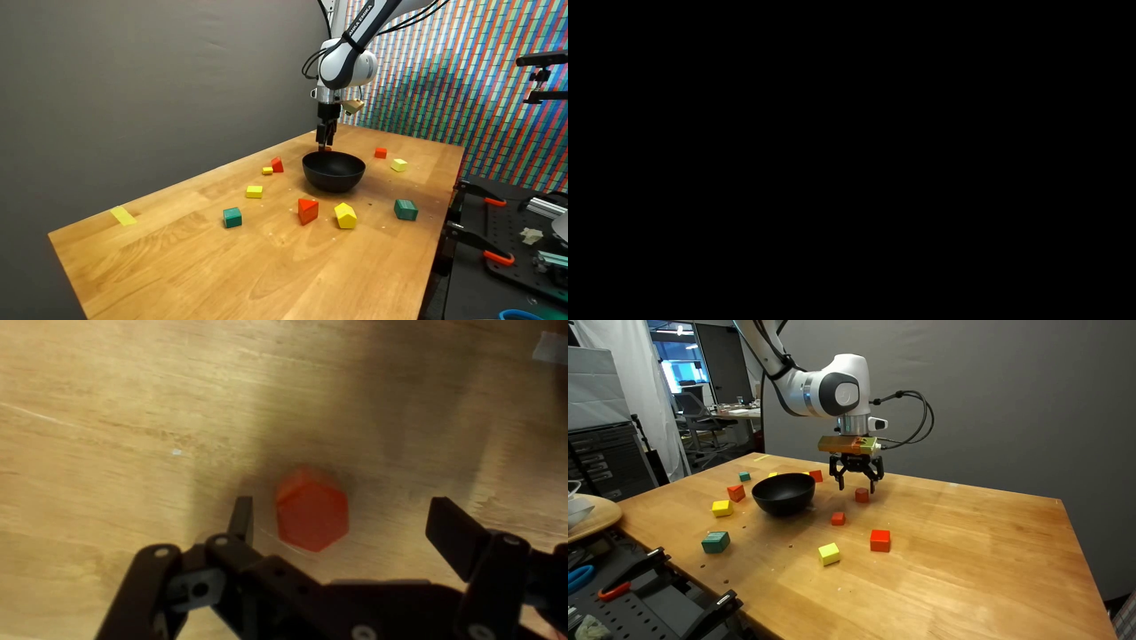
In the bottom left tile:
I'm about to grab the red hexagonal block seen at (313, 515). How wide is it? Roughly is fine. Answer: 35 mm
